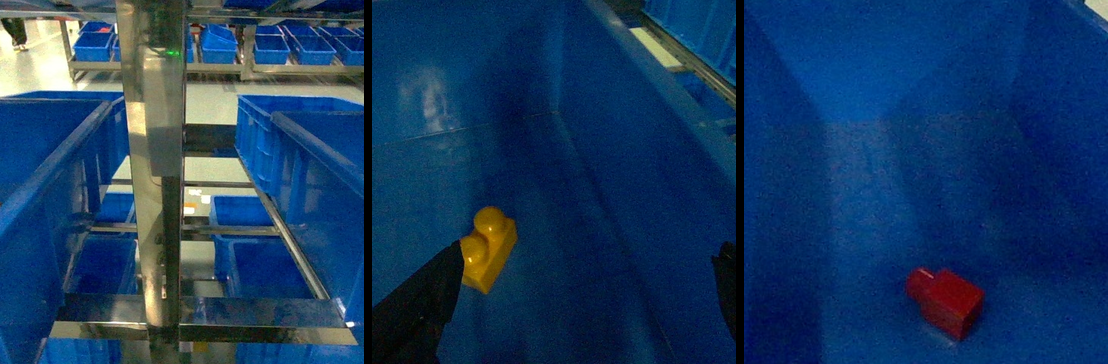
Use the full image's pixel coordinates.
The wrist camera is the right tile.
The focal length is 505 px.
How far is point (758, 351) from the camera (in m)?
0.381
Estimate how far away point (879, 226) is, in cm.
48.6
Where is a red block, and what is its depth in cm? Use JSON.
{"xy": [948, 301], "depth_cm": 37.2}
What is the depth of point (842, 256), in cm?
45.6
